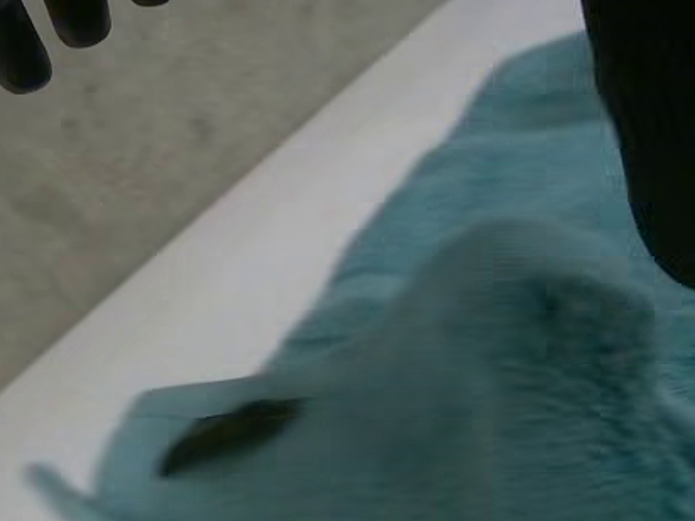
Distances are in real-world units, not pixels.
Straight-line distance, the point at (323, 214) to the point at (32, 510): 30 cm.
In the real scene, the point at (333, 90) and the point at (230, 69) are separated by 14 cm, point to point.
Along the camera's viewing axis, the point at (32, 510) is 41 cm out.
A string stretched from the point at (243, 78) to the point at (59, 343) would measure 34 cm.
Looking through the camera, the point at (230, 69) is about 70 cm away.
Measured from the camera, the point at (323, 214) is 55 cm away.
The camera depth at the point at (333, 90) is 79 cm.
